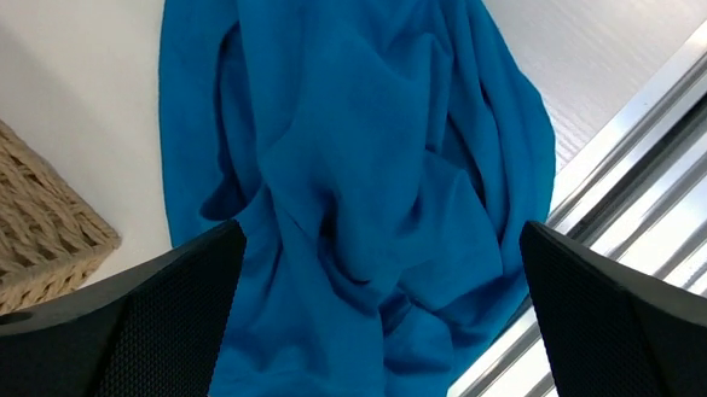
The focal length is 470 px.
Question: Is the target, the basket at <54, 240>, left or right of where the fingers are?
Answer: Left

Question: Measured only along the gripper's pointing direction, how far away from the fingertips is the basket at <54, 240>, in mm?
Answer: 63 mm

